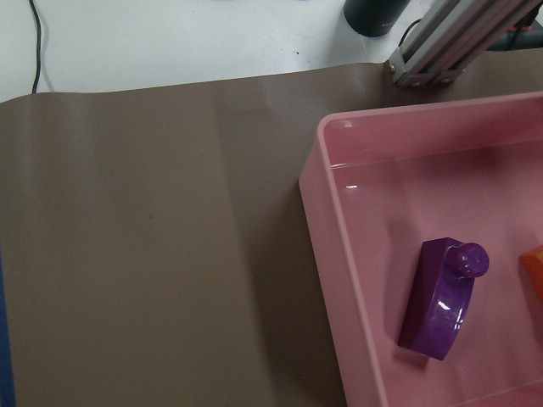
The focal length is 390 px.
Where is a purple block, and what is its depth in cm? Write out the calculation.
Location: (450, 266)
Edges: (430, 356), (458, 242)
Size in the image = √((458 - 430)² + (356 - 242)²) = 117 px
Real size ≈ 9.7 cm
Distance = focal length × real size / size in the image = 390 × 9.7 / 117 = 32.3 cm
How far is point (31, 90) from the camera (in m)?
0.453
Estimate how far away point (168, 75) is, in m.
0.483
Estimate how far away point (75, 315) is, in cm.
31.1
